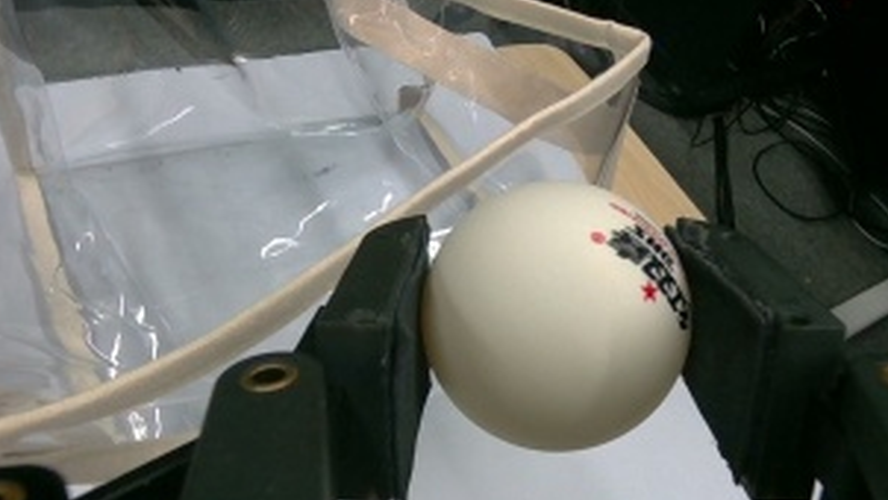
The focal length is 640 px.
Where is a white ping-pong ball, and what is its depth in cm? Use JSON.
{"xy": [554, 292], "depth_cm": 8.0}
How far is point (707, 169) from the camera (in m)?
1.589
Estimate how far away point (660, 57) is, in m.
1.590
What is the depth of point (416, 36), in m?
0.315
